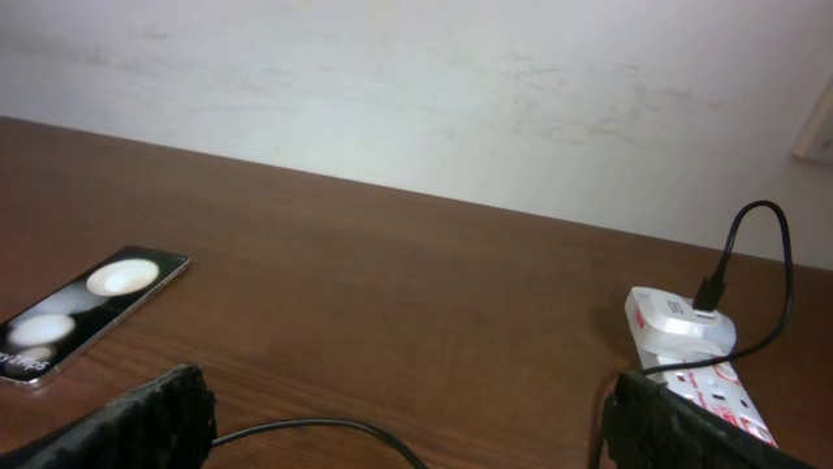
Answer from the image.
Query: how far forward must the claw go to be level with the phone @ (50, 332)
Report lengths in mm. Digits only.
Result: 182
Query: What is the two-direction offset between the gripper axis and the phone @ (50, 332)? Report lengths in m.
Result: 0.275 left; 0.129 down
